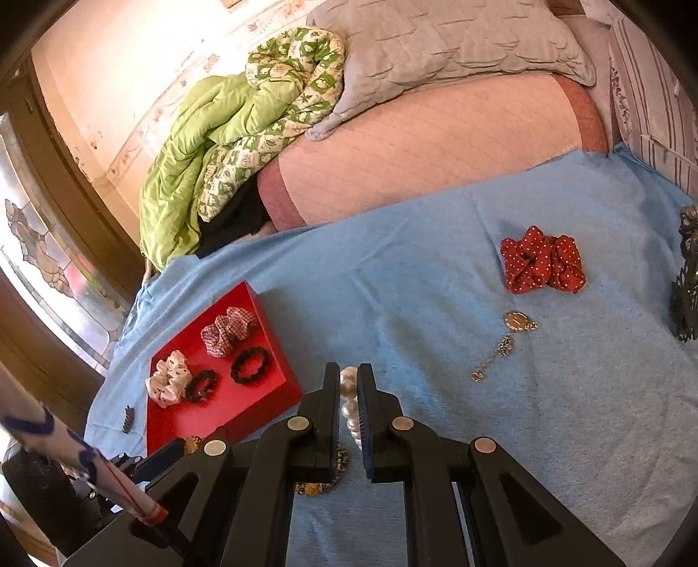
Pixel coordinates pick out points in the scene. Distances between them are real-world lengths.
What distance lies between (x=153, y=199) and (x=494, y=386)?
2.818ft

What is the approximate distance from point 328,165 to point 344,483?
0.502m

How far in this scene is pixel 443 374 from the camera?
21.0cm

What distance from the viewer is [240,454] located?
0.218 feet

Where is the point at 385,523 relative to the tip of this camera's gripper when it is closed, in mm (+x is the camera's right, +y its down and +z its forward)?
(29, 125, 14)

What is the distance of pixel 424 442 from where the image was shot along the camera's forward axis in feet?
0.219

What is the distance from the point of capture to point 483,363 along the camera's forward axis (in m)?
0.200

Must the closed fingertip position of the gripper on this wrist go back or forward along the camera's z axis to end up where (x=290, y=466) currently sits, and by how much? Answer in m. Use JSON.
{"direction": "back", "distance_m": 0.066}

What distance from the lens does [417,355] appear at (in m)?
0.234

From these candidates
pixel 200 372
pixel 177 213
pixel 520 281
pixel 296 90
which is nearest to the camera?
pixel 520 281

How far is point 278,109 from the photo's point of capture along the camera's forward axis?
41.8 cm

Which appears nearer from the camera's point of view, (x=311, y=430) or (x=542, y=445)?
(x=311, y=430)

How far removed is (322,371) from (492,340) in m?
0.170

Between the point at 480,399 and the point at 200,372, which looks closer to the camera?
the point at 480,399

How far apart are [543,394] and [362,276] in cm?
25.3

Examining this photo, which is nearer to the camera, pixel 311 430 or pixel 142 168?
pixel 311 430

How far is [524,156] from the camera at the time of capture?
0.359 m

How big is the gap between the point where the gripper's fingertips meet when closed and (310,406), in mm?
41

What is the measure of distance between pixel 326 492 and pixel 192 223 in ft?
2.391

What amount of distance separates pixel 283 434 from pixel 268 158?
0.569 meters

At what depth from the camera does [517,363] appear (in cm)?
18.4

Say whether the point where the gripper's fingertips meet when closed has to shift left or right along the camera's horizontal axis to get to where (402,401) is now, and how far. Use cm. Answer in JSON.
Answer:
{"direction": "right", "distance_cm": 4.8}

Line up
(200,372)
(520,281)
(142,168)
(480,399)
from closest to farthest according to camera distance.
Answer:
1. (480,399)
2. (520,281)
3. (200,372)
4. (142,168)

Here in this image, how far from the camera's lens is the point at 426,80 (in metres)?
0.346

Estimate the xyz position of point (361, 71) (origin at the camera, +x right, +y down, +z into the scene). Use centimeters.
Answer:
(3.1, -40.5, 34.3)

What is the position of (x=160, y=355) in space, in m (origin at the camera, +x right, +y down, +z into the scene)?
(-0.325, 0.097, 0.387)

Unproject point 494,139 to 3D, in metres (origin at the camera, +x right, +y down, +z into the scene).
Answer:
(0.271, -0.290, 0.362)
